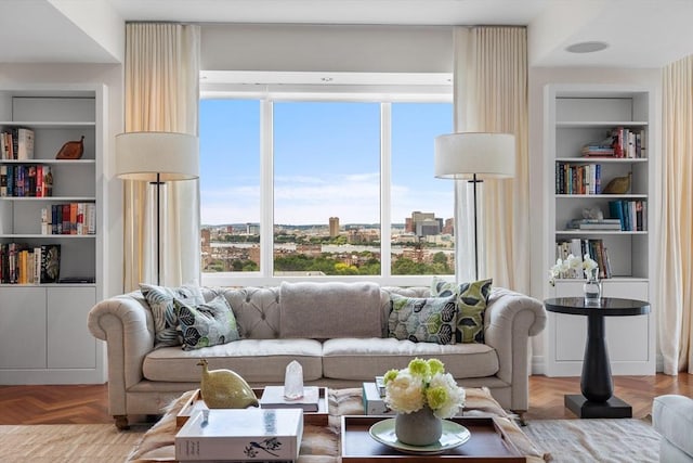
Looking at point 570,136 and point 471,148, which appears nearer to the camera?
point 471,148

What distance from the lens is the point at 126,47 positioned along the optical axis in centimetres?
512

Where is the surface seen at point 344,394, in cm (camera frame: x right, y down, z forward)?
(-1, 71, 291)

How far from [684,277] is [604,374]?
1.75m

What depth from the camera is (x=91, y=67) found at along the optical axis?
5090 millimetres

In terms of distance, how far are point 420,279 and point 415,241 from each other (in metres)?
0.34

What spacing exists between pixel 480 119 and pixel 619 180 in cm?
119

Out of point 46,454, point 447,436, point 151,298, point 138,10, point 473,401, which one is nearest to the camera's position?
point 447,436

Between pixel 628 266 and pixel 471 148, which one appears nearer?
pixel 471 148

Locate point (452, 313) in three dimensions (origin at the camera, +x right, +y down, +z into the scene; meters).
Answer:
(0.64, 0.50, 4.06)

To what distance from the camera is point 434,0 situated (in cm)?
468

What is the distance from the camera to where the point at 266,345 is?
3994 mm

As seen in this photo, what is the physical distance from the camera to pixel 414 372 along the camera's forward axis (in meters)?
2.14

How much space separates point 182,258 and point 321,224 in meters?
1.27

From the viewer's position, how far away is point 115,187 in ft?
16.6

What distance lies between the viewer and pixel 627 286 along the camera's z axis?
200 inches

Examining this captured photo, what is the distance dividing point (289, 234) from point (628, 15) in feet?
10.2

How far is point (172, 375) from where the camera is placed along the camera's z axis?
3.71 metres

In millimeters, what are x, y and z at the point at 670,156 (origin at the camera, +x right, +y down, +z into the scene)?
(2566, -591, 5262)

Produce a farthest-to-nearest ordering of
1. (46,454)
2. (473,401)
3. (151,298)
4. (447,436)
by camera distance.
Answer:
(151,298) > (46,454) > (473,401) > (447,436)

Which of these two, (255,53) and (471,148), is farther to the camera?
(255,53)

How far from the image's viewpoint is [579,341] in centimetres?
505

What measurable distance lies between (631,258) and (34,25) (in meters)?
4.69
